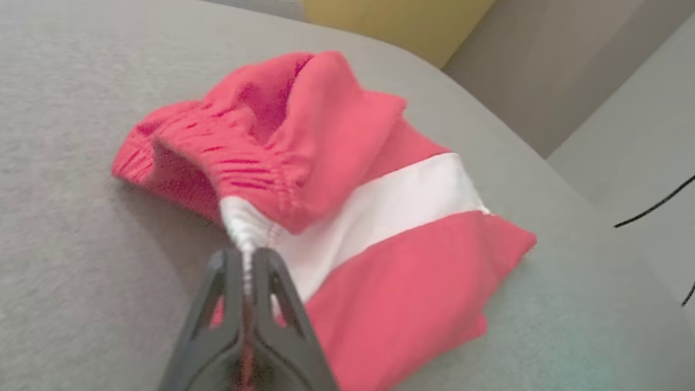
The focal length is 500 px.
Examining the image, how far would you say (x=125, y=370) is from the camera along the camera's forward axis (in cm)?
14.8

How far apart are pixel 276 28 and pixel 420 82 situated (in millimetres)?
192

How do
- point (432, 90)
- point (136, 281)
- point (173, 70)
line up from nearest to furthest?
1. point (136, 281)
2. point (173, 70)
3. point (432, 90)

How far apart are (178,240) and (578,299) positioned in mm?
315

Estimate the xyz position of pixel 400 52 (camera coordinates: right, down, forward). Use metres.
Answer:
(0.064, -0.181, 0.662)

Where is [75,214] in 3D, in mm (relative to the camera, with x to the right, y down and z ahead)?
(-104, 7, 174)

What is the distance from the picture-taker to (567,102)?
980 mm

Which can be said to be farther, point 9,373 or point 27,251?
point 27,251

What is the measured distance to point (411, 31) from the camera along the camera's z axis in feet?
2.745

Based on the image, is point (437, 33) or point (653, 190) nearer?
point (437, 33)

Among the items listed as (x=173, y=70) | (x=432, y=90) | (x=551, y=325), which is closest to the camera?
(x=173, y=70)

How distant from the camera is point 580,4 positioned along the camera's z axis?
0.883 metres

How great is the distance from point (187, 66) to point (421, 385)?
0.225m

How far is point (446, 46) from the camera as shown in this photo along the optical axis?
0.931 meters

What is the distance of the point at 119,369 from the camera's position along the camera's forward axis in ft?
0.481

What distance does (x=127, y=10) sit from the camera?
0.323 meters

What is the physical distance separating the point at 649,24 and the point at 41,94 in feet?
3.197

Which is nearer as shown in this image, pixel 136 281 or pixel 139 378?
pixel 139 378

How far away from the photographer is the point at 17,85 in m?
0.204

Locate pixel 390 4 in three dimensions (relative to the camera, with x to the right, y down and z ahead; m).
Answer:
(0.060, -0.282, 0.773)

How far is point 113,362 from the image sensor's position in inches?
5.79

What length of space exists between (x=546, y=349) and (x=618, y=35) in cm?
71.4

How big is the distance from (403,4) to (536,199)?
0.416m
